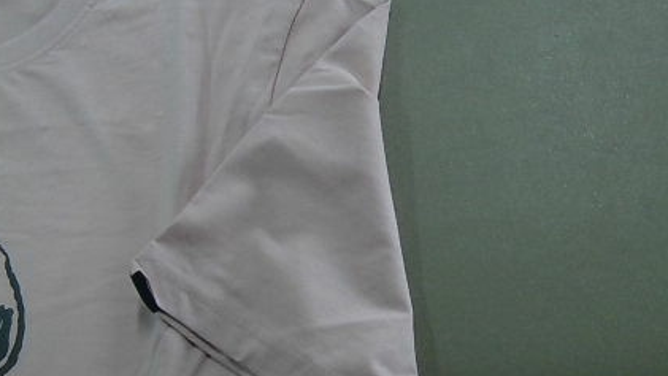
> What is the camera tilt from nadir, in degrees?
Roughly 26°
